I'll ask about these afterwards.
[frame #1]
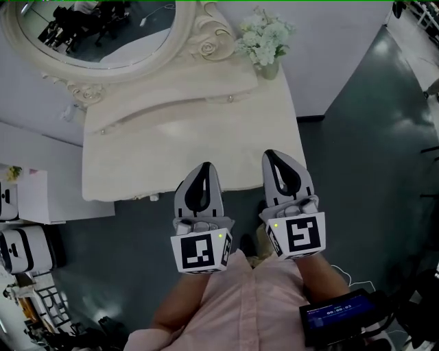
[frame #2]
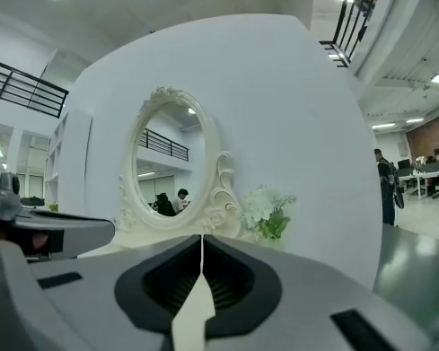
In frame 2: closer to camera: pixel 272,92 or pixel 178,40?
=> pixel 272,92
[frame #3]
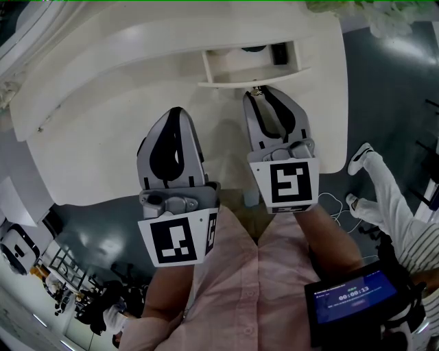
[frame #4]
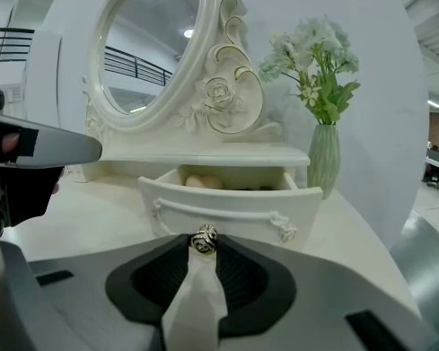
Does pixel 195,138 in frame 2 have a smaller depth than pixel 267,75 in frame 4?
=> no
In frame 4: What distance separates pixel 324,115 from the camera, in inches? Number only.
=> 6.2
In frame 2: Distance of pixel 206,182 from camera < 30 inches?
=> yes
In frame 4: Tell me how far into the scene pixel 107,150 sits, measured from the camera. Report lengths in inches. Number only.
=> 15.0
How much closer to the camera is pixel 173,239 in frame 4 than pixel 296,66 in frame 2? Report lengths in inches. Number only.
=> 15.1
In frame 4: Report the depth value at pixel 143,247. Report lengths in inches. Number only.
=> 2.9
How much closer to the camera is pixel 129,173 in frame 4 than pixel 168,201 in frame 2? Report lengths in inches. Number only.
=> 8.7
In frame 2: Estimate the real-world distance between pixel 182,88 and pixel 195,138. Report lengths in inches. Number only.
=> 12.3
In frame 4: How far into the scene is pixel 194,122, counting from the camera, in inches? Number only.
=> 10.7
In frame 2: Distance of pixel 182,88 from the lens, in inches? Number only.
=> 24.3
